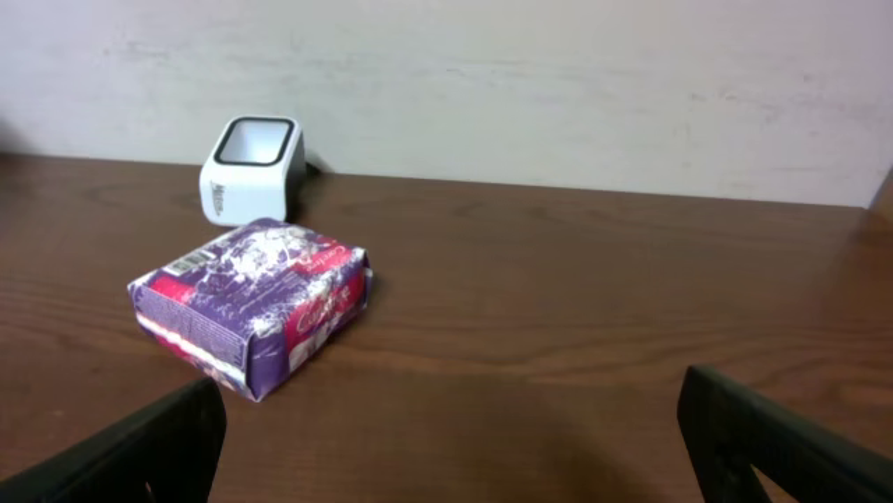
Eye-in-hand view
The Euclidean distance from the white barcode scanner at (253,169) to the purple snack pack at (243,306) measures 8.6 inches.
The camera sees the white barcode scanner at a depth of 17.9 inches.
The span of the purple snack pack from edge to edge is 4.9 inches.
